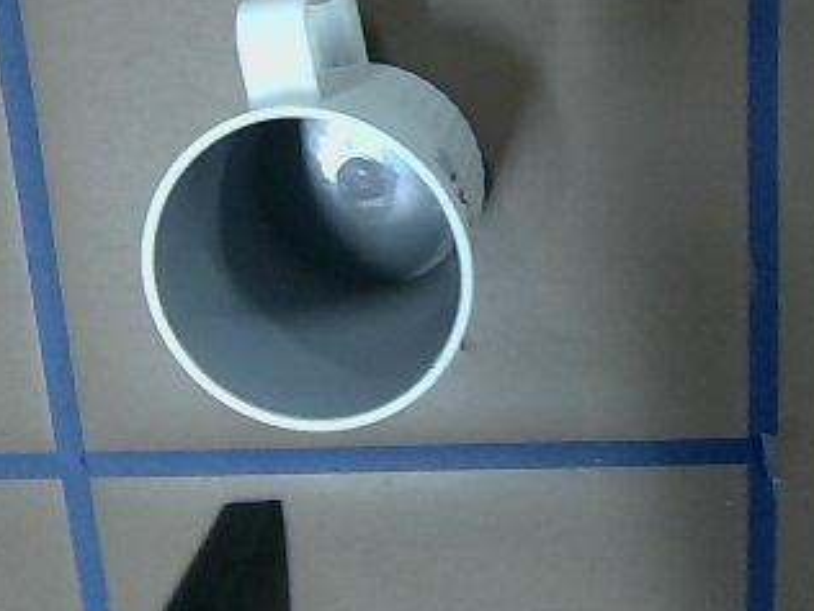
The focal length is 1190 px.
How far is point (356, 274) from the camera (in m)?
0.397
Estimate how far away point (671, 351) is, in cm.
40.6
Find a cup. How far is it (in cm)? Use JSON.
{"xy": [305, 233], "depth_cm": 39.6}
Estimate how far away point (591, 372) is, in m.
0.409
